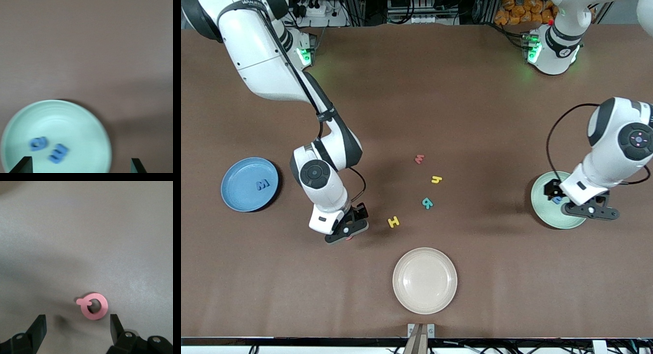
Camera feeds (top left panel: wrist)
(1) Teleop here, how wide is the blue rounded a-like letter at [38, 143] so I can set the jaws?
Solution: 0.024 meters.
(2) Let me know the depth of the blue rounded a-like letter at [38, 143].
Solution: 0.320 meters.
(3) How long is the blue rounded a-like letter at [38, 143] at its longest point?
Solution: 0.034 meters.
